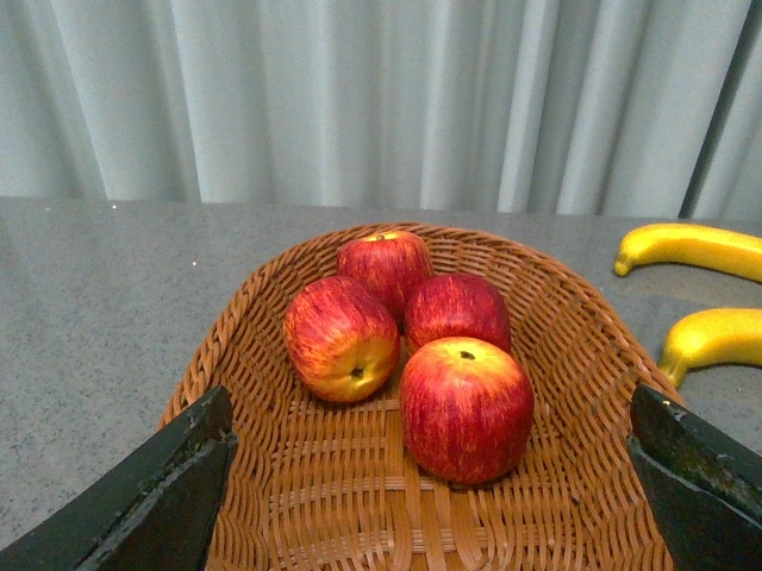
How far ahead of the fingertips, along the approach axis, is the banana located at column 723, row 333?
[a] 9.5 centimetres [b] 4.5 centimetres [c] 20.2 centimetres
c
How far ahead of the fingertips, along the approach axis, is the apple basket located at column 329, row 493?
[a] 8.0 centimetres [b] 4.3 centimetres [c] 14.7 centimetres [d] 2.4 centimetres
a
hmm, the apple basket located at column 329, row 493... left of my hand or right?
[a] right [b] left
b
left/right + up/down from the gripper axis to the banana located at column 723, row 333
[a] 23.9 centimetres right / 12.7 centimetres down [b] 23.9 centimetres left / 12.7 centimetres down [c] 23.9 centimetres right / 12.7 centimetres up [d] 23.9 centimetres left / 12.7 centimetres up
a
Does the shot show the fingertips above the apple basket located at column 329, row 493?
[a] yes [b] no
a
